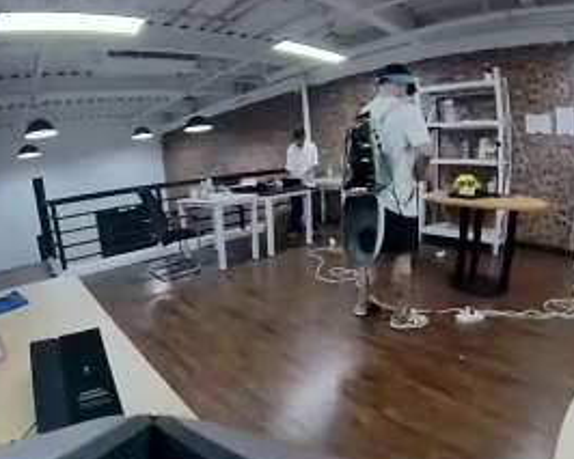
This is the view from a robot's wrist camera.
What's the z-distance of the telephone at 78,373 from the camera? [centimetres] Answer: 36.1
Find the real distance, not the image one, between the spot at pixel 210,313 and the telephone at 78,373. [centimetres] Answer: 207.6
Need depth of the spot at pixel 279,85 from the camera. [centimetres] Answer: 559.8
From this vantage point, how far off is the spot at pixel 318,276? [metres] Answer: 3.212
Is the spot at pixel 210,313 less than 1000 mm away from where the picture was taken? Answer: no
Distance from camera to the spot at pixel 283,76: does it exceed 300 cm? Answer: yes
